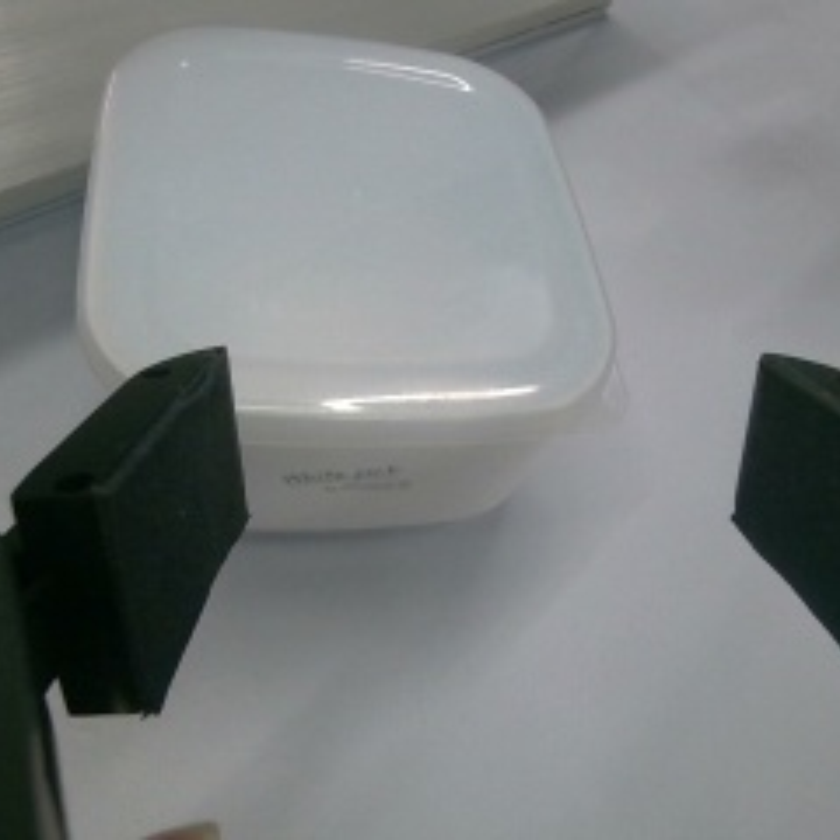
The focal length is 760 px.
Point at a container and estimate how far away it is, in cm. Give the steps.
Position in the image: (334, 232)
Endpoints: (82, 278), (596, 278)
Span in the image = 596 - 82 = 514 px
Real span ≈ 11.1 cm
Depth = focal length * real span / span in the image = 760 * 11.1 / 514 = 16.4 cm
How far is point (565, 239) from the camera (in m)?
0.183
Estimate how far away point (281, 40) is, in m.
0.200
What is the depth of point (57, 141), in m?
0.229
